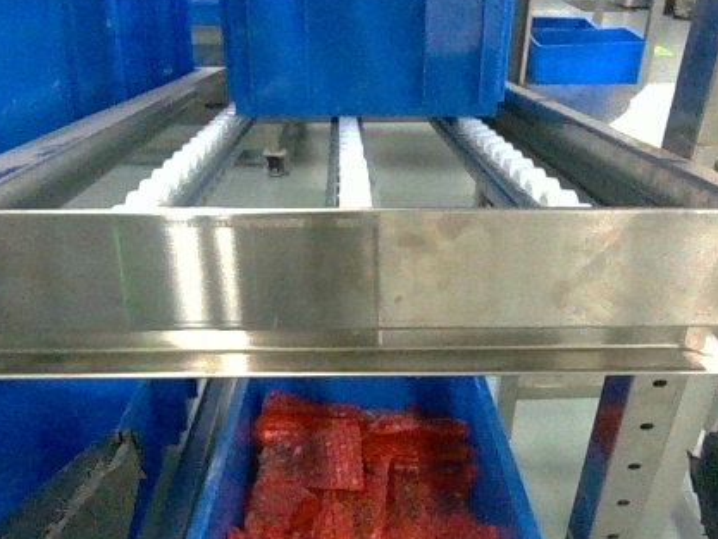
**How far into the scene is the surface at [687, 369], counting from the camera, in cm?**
about 40 centimetres

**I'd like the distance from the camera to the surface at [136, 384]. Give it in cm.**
about 99 centimetres

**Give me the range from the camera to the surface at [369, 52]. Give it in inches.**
about 32 inches

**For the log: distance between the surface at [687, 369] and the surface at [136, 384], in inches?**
about 31 inches

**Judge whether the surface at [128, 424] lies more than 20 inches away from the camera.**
yes

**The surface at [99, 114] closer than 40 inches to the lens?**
yes

